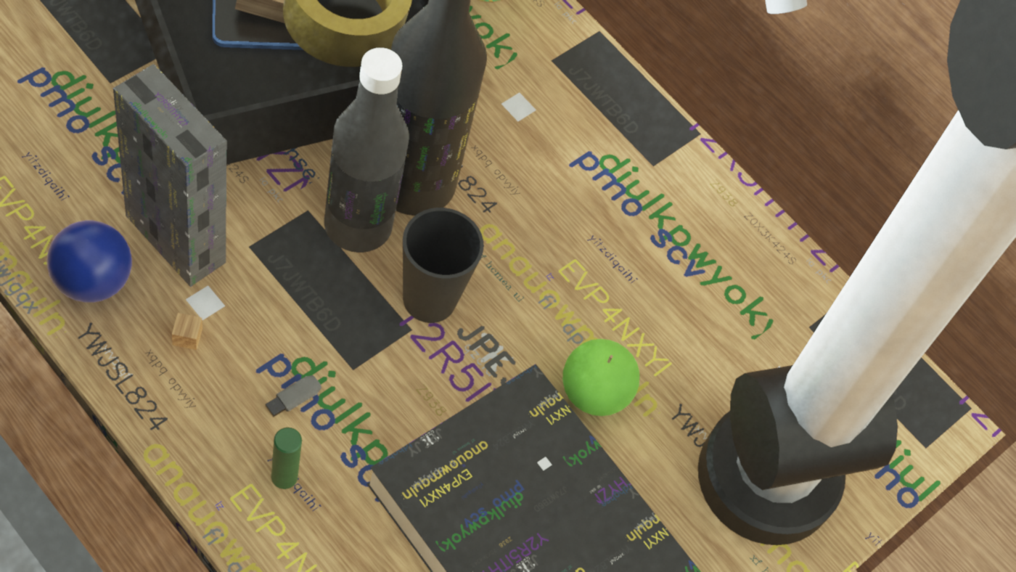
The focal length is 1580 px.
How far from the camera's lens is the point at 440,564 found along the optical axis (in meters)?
1.212

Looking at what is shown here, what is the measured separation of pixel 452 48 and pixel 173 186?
9.39 inches

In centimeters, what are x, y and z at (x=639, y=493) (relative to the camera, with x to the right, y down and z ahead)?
(10.8, 17.0, 129.9)

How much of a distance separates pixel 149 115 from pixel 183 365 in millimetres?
222

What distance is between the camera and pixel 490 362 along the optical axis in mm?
1335

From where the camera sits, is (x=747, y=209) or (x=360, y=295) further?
(x=747, y=209)

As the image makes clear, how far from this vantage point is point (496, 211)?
1408 millimetres

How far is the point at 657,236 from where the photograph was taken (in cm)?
142.3

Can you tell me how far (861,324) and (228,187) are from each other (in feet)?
1.935

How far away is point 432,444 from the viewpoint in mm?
1252

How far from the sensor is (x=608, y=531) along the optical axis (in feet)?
4.069

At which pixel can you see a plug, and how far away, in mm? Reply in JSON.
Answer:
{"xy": [294, 395], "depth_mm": 1282}

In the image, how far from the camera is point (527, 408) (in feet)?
4.201

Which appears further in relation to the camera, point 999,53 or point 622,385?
point 622,385

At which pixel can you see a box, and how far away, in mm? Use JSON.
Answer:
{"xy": [172, 173], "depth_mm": 1195}

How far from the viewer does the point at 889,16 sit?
1.626 meters

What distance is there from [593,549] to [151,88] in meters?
0.489

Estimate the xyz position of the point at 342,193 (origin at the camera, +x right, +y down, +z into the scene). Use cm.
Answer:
(-13.5, -7.6, 129.3)
